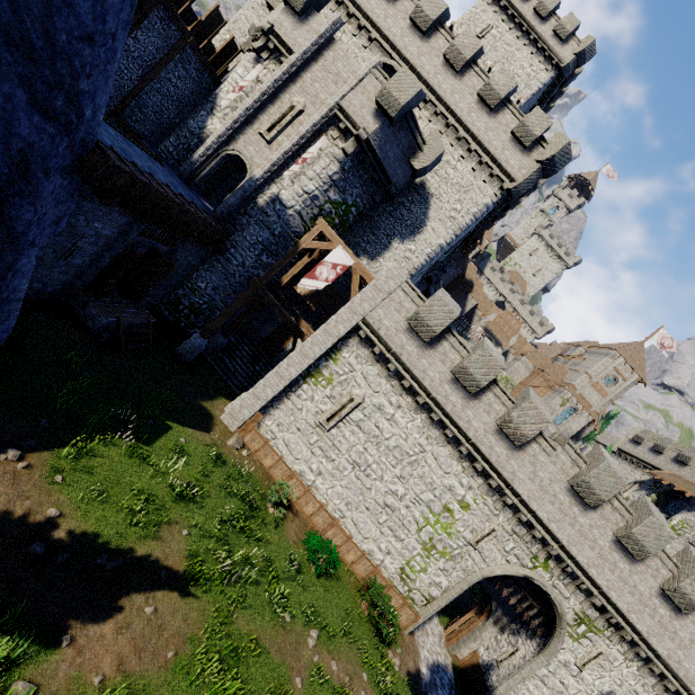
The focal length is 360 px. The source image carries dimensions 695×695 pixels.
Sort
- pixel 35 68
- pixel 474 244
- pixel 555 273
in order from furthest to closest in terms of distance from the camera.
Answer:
1. pixel 555 273
2. pixel 474 244
3. pixel 35 68

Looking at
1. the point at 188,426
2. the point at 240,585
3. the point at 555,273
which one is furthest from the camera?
the point at 555,273

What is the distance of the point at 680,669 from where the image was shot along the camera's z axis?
16057 millimetres

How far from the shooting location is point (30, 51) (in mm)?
7160

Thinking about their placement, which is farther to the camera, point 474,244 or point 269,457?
point 474,244

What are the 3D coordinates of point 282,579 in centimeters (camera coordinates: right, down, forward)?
(-237, 841, 1318)

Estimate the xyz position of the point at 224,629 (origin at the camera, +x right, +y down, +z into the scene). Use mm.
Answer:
(-3377, 7742, 10020)

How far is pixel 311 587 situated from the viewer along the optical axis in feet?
46.5

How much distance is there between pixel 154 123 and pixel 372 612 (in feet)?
83.9

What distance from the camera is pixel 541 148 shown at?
2094 centimetres

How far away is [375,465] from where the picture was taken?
1713 centimetres

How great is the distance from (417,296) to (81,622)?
1449 cm

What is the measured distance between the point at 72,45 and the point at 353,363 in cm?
1326

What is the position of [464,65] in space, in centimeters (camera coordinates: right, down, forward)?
(685, -1648, 2087)

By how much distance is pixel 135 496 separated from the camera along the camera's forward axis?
34.2 ft

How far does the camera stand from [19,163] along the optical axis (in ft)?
25.9

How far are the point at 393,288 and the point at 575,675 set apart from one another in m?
19.8

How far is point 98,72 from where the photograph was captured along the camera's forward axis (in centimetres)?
873

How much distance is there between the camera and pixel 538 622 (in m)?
17.5

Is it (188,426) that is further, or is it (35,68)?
(188,426)

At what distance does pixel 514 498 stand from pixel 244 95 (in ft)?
77.9

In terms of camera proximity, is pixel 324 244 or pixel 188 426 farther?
pixel 324 244

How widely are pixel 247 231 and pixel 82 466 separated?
13287mm
